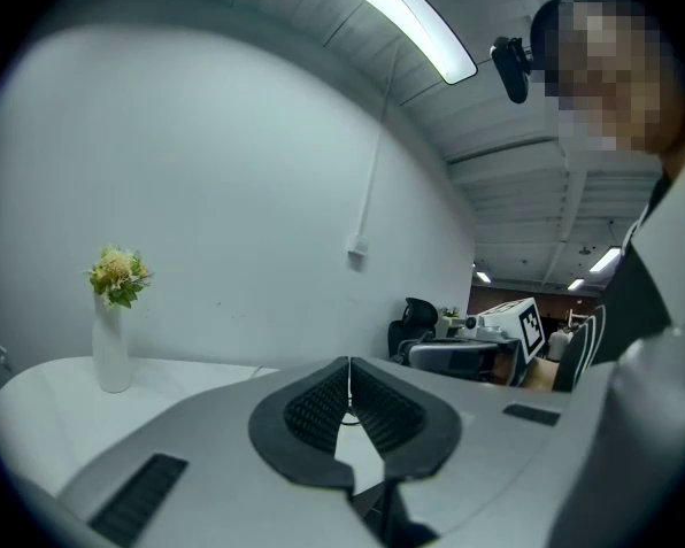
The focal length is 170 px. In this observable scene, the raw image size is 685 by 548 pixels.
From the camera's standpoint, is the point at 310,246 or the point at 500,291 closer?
the point at 310,246

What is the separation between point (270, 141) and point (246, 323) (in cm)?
73.3

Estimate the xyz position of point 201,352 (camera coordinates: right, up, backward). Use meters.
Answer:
(-0.505, -0.280, -0.496)

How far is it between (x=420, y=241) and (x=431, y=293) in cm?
45.4

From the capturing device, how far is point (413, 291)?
3.811 ft

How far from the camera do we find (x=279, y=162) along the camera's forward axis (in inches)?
24.45

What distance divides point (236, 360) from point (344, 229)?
72.5cm

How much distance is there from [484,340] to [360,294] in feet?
2.379

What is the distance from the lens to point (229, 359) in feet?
1.809

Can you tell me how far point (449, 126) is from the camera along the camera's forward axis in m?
1.067

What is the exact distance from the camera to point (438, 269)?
1370mm

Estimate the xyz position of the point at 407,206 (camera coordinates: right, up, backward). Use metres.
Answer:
(0.437, 0.460, -1.083)

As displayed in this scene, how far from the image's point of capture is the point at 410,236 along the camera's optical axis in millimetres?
1115

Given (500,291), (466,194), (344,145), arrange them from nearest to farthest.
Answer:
(344,145) < (466,194) < (500,291)

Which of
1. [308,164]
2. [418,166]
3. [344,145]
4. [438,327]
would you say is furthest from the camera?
[438,327]

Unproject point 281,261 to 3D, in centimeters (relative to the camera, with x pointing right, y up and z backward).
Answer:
(-24.1, 4.9, -65.9)

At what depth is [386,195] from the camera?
0.967 meters

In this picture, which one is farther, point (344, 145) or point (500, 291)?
point (500, 291)

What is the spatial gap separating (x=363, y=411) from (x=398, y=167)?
1283mm

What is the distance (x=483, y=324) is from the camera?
7.63 inches

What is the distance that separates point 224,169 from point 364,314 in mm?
911

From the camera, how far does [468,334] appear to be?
20.3 cm

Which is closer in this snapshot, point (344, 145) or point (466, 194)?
point (344, 145)
